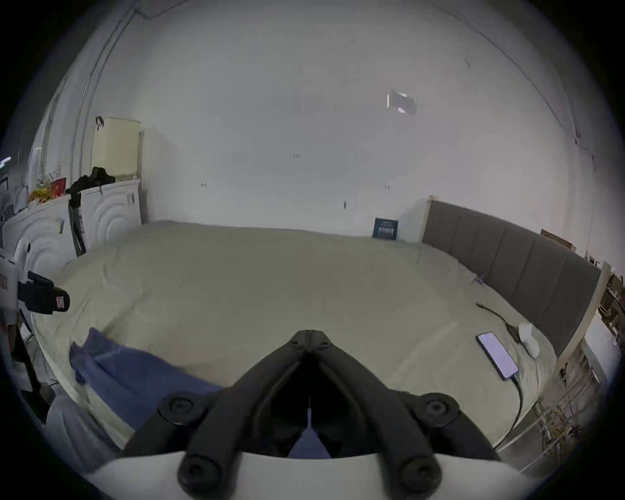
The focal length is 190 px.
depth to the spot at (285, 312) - 42.5 centimeters.
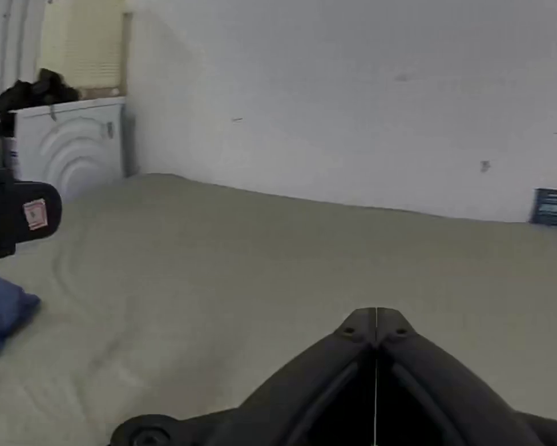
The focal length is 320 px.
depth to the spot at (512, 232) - 83.5 centimeters.
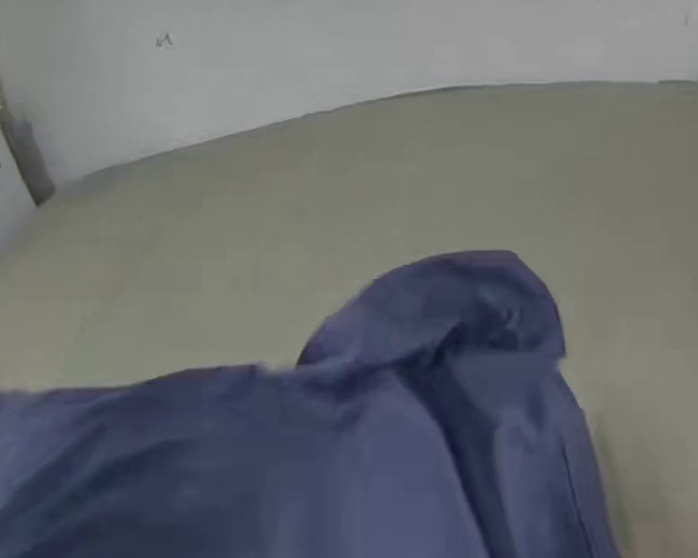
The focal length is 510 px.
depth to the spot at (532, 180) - 51.0 centimeters.
